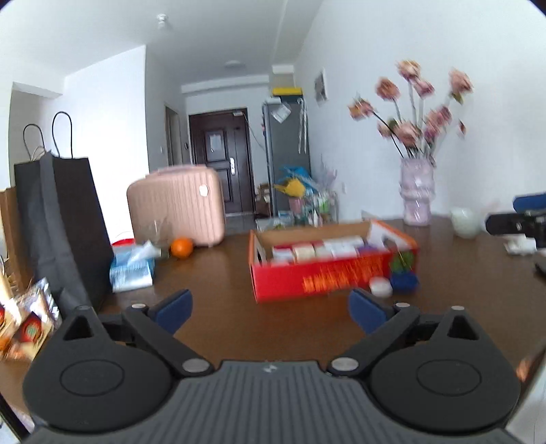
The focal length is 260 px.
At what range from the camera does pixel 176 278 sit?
556 millimetres

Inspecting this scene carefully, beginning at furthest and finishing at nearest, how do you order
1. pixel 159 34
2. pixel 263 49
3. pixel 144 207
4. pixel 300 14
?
pixel 263 49
pixel 159 34
pixel 300 14
pixel 144 207

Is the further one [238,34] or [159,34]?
[238,34]

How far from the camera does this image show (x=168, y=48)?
8.194 feet

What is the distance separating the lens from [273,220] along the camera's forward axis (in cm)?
313.3

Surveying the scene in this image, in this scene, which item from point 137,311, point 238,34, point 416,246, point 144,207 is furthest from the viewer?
point 238,34

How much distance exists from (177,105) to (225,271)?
4.281m

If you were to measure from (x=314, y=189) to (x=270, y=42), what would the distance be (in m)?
2.133

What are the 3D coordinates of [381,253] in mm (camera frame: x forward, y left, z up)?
(430, -198, -45)

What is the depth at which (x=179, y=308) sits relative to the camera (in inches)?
4.70

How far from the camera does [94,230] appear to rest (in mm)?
490

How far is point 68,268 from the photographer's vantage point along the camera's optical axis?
35.9cm

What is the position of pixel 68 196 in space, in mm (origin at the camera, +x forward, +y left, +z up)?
(379, 398, 61)

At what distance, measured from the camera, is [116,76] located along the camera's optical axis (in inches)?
90.90

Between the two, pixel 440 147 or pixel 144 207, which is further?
pixel 440 147

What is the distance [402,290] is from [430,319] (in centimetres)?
38.1

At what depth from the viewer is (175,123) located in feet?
12.756

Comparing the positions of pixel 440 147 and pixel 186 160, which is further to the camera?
pixel 186 160

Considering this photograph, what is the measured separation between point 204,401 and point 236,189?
505.9 cm

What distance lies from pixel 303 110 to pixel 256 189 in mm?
2174

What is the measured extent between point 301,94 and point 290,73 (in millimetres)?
705

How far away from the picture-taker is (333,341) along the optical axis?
31.5 centimetres

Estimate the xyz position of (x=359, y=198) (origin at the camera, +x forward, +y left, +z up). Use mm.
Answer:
(1841, -666, 224)
